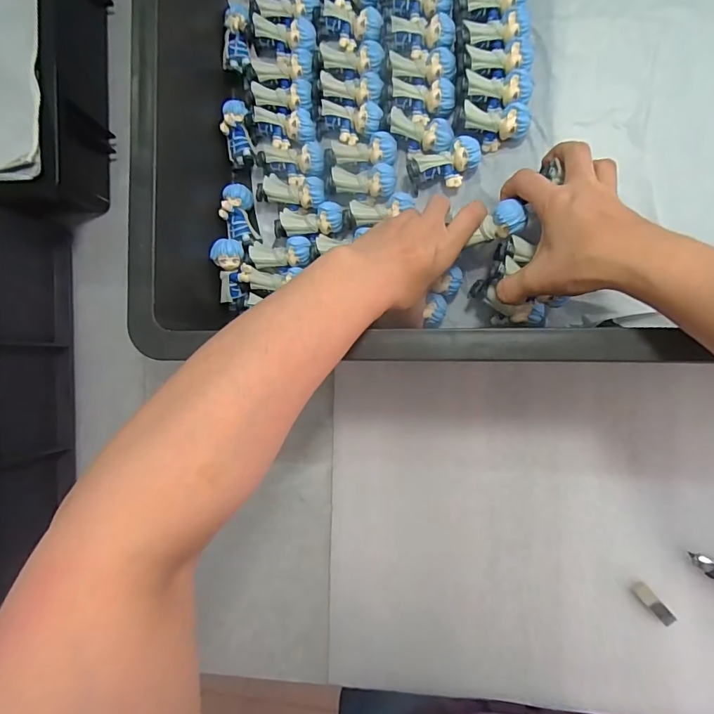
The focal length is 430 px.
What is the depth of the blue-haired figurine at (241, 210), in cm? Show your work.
Edge pixels: (231, 183), (244, 245)
Physical size ≈ 5.9 cm
Size in the image = √((244 - 231)² + (245 - 183)²) = 63 px
Depth = focal length × physical size / size in the image = 430 × 5.9 / 63 = 40.3 cm
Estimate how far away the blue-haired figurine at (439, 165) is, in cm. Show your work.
Edge pixels: (408, 179), (482, 154)
Physical size ≈ 6.7 cm
Size in the image = √((482 - 408)² + (179 - 154)²) = 78 px
Depth = focal length × physical size / size in the image = 430 × 6.7 / 78 = 36.9 cm
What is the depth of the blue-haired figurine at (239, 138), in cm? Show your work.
Edge pixels: (231, 99), (240, 168)
Physical size ≈ 6.5 cm
Size in the image = √((240 - 231)² + (168 - 99)²) = 70 px
Depth = focal length × physical size / size in the image = 430 × 6.5 / 70 = 39.9 cm
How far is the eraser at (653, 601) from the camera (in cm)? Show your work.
Edge pixels: (633, 583), (671, 624)
Physical size ≈ 4.8 cm
Size in the image = √((671 - 633)² + (624 - 583)²) = 56 px
Depth = focal length × physical size / size in the image = 430 × 4.8 / 56 = 36.9 cm
